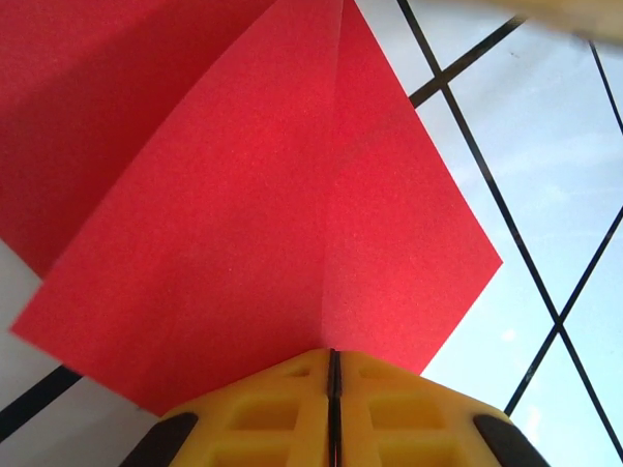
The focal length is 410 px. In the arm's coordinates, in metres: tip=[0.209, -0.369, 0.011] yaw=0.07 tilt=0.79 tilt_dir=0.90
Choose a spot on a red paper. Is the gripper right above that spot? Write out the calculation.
Red paper: at (291, 217)
Where the gripper would land: (331, 368)
Error right in the image ≈ -0.012 m
Error up in the image ≈ 0.034 m
Image right, in the arm's axes = (cos(yaw), sin(yaw)) = (cos(0.07), sin(0.07)) = (0.998, 0.070)
Image up, in the arm's axes = (-sin(yaw), cos(yaw)) = (-0.070, 0.998)
Move = error right × image right + error up × image up = -0.012 × (0.998, 0.070) + 0.034 × (-0.070, 0.998) = (-0.014, 0.033) m
Goal = tip + move = (0.209, -0.369) + (-0.014, 0.033) = (0.195, -0.336) m
Length of the move = √((-0.014)² + 0.033²) = 0.036 m
Lined up (within 0.02 m)? 0.036 ≥ 0.02, so no
